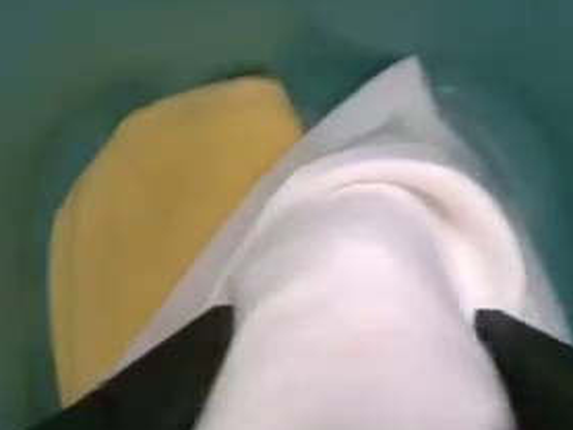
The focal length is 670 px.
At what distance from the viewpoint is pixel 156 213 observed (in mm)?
186

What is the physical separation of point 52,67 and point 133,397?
0.335ft

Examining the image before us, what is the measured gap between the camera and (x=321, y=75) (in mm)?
194

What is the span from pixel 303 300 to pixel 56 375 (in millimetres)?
109

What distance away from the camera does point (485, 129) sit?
0.191 m

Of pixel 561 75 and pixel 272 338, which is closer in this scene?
pixel 272 338

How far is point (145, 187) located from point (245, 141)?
3.0 cm

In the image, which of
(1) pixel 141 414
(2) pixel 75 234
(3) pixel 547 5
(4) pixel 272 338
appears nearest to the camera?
(1) pixel 141 414

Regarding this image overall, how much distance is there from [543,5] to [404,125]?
0.144 feet

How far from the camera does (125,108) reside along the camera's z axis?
188 mm

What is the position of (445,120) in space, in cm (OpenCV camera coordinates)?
(4.4, -2.6, 18.5)

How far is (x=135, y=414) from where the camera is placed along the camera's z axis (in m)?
0.069

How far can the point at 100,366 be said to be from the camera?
177 mm

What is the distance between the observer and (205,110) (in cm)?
19.2

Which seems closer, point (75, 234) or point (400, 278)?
point (400, 278)

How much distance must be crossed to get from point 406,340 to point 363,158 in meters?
0.047

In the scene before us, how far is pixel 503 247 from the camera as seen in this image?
124 mm

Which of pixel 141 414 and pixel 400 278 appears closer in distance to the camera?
pixel 141 414

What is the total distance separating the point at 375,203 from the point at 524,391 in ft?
0.141

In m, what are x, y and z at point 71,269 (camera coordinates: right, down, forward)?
(-0.058, 0.015, 0.181)

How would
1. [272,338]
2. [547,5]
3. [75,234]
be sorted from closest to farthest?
[272,338], [547,5], [75,234]

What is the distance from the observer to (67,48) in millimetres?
151

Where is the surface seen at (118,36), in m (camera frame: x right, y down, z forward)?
(-0.039, -0.042, 0.158)
